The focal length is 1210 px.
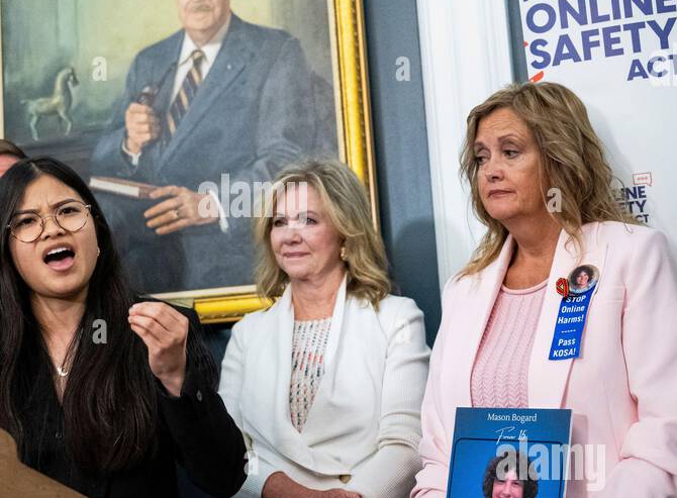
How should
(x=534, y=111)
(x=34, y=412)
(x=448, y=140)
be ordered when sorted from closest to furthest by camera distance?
1. (x=34, y=412)
2. (x=534, y=111)
3. (x=448, y=140)

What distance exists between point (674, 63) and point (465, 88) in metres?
0.66

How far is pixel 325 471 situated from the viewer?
3.34 m

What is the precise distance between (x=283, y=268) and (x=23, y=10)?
63.4 inches

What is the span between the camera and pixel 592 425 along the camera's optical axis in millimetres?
2922

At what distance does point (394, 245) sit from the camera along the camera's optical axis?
13.3 ft

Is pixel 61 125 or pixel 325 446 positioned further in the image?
pixel 61 125

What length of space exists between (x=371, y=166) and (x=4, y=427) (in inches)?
68.9

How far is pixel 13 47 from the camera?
176 inches

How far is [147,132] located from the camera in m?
4.27

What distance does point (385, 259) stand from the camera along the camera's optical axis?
3.77 metres

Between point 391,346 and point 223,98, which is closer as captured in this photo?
point 391,346

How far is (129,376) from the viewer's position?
2.74m

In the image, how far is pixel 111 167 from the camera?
428cm

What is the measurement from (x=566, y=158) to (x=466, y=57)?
3.15 ft

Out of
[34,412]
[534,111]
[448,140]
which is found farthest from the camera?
[448,140]

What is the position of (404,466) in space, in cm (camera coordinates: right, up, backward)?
(18, -59, -332)

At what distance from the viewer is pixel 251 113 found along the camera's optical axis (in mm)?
4196

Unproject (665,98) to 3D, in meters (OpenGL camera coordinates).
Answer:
(1.02, 0.47, -3.87)

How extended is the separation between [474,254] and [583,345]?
0.55m

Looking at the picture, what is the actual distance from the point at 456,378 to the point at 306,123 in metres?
1.36

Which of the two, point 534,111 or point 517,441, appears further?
point 534,111

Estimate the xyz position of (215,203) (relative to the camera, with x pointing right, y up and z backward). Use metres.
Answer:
(-0.43, 0.16, -4.17)
